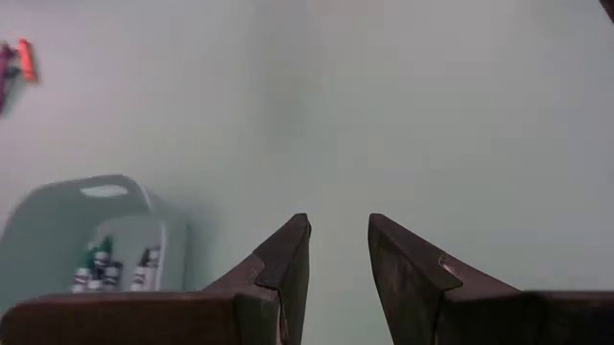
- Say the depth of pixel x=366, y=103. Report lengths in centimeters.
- around 24.3 centimeters
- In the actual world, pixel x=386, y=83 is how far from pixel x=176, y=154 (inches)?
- around 7.2 inches
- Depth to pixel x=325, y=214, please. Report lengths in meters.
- around 0.213 meters
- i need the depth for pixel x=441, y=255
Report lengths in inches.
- around 2.9 inches
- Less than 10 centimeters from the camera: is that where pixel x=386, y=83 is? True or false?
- false
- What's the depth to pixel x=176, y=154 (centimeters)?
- around 26.0 centimeters
